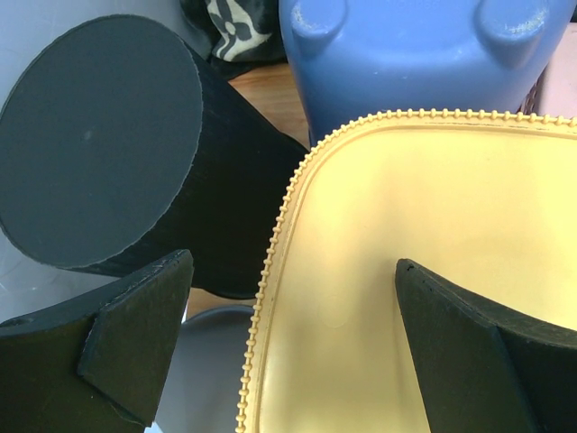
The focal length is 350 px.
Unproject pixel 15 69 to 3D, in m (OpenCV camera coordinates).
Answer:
(-0.236, -0.128, 0.295)

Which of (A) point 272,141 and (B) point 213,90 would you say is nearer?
(B) point 213,90

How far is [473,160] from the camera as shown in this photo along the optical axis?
150 millimetres

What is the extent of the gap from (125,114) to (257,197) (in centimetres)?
11.3

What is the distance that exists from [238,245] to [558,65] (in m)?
0.372

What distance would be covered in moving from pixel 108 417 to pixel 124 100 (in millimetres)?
210

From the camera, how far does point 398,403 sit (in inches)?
5.26

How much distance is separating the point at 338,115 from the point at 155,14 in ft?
1.177

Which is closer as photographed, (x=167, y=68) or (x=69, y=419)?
(x=69, y=419)

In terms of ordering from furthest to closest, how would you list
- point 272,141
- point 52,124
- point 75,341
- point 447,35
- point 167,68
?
point 272,141 → point 52,124 → point 167,68 → point 447,35 → point 75,341

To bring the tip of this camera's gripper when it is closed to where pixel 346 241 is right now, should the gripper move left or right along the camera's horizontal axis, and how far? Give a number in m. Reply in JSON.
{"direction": "right", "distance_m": 0.023}

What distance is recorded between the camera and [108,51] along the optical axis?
0.249 metres

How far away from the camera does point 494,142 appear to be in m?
0.150

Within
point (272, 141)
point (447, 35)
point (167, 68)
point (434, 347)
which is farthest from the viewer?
point (272, 141)

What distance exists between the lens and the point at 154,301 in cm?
11.2

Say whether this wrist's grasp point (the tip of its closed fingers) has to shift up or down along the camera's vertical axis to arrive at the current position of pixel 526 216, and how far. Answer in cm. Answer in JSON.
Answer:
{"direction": "up", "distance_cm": 2.0}

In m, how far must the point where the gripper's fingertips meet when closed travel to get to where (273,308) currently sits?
0.020

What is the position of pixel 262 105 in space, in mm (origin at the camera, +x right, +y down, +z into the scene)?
(-47, -170, 526)

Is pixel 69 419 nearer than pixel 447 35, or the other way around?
pixel 69 419

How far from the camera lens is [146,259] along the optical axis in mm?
233

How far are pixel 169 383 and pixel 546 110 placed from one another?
423 millimetres

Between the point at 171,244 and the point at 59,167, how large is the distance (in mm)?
99

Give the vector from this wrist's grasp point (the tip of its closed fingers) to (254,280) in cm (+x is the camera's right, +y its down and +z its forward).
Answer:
(-4.4, 5.0, 24.9)

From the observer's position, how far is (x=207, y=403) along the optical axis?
244 millimetres

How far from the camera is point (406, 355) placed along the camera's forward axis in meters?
0.138

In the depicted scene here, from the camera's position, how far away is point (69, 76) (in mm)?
256

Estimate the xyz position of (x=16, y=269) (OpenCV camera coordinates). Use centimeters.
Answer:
(-24.0, 4.3, 30.1)
